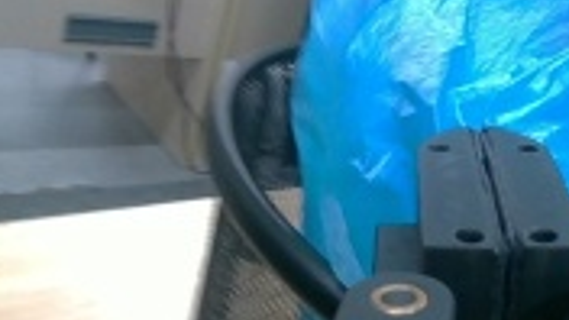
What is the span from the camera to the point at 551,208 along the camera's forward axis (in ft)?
0.273

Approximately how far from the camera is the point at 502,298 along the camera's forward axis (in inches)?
3.14

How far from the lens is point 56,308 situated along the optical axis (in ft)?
1.664

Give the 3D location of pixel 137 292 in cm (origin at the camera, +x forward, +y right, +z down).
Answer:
(54.1, -10.4, 9.7)

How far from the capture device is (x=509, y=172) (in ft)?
0.308

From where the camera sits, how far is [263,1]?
5.853 ft

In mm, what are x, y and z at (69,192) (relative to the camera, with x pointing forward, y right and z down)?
(1716, -481, 73)

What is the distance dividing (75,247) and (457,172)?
51.6 centimetres

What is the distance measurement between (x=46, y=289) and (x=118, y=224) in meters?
0.102

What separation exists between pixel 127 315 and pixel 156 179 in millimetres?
1349

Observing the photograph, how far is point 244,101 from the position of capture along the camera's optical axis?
0.713 ft

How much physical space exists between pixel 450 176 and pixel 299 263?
0.157 ft

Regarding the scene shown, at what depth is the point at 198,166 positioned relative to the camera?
1.931m

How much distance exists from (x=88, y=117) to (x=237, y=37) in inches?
20.71

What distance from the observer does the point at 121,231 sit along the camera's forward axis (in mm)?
607

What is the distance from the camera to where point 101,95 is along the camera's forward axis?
2.191m

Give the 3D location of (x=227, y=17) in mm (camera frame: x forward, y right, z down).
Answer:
(1746, -130, -345)
